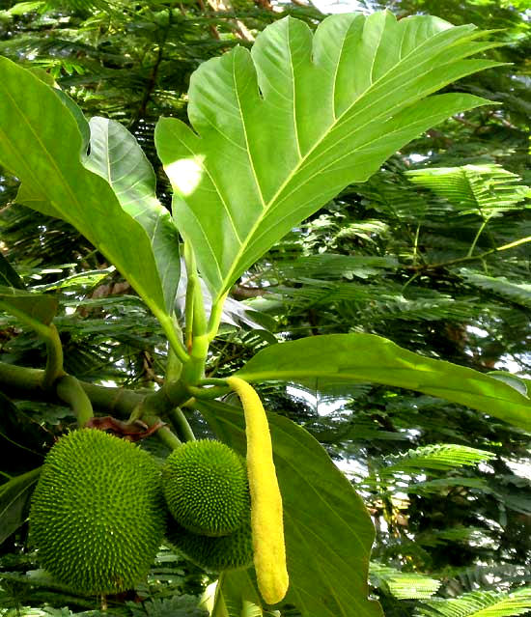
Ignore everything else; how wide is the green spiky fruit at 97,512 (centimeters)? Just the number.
11.8
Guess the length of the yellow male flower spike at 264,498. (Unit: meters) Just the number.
0.182
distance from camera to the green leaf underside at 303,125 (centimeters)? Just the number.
131.6
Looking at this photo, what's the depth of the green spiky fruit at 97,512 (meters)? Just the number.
1.107
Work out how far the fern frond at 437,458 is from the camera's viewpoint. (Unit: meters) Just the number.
1.782
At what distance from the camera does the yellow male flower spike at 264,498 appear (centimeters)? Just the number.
102.6
